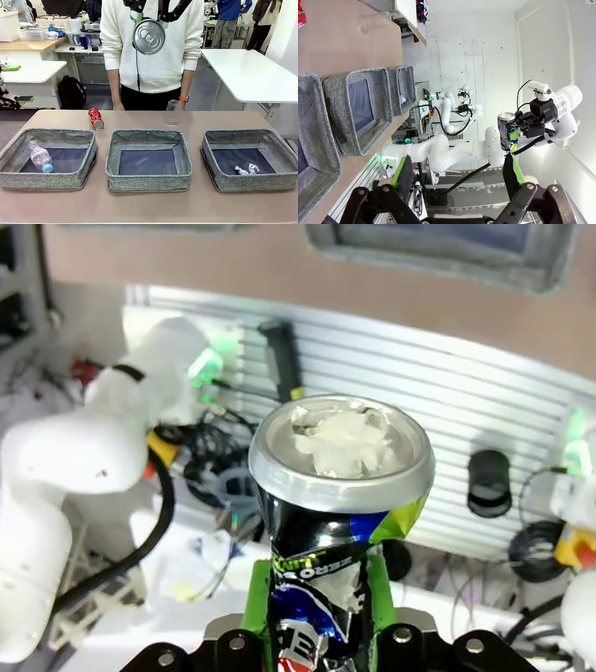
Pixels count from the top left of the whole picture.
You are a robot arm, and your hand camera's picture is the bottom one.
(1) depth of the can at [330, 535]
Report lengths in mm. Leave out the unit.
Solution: 122
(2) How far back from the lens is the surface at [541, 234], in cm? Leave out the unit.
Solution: 43.7
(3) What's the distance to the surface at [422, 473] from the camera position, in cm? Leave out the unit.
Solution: 12.0
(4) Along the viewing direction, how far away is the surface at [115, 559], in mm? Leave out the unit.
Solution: 2872
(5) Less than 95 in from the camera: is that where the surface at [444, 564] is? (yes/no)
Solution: yes
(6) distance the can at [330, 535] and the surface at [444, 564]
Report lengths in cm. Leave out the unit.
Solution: 95.3
